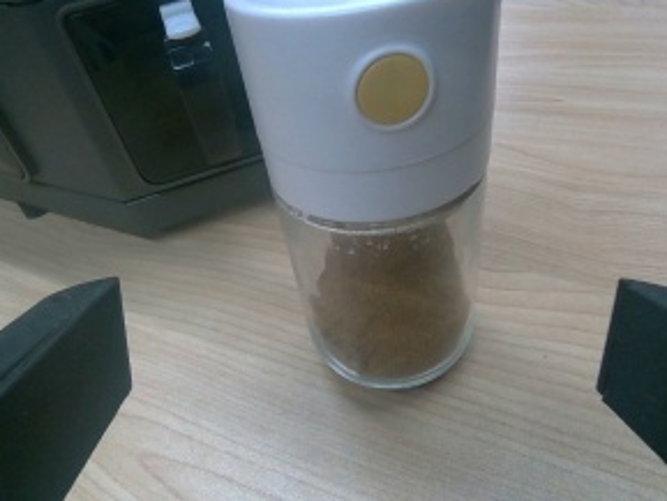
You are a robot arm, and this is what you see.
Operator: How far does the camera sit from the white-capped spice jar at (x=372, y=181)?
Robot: 10.8 centimetres
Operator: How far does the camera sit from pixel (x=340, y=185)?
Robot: 11.0 centimetres
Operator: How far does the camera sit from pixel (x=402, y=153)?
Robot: 10.4 centimetres
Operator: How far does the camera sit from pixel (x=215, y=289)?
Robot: 22.3 centimetres
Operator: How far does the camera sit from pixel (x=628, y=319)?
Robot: 8.6 centimetres
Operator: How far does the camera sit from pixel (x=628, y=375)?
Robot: 8.7 centimetres
